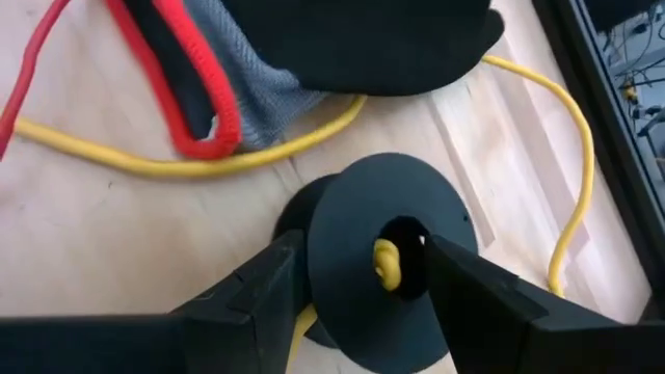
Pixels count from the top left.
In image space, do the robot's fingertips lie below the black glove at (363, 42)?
Yes.
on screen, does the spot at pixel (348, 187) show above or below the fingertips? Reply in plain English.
In the frame, the spot at pixel (348, 187) is above the fingertips.
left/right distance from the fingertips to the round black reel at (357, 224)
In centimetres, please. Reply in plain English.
Roughly 0.3 centimeters to the left.
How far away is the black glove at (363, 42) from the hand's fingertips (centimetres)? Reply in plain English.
Something like 8.1 centimeters.
